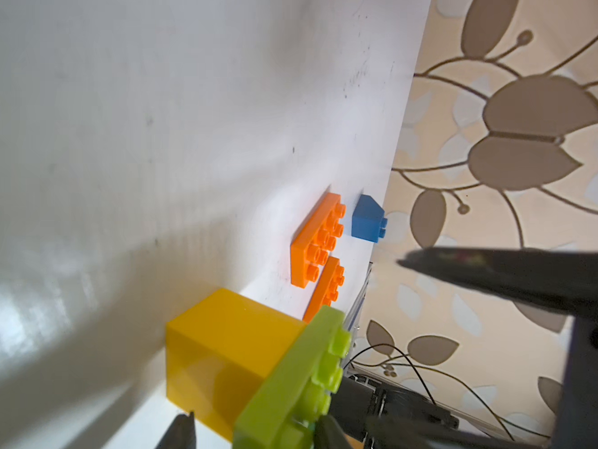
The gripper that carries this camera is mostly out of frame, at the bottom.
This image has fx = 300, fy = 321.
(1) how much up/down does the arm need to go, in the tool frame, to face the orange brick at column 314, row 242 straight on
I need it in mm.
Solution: up by 12 millimeters
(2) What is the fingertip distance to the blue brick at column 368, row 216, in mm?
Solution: about 260 millimeters
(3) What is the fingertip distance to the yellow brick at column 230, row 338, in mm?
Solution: about 28 millimeters
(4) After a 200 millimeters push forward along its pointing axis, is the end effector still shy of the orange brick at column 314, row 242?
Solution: no
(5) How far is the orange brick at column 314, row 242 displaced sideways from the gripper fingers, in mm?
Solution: right by 37 millimeters
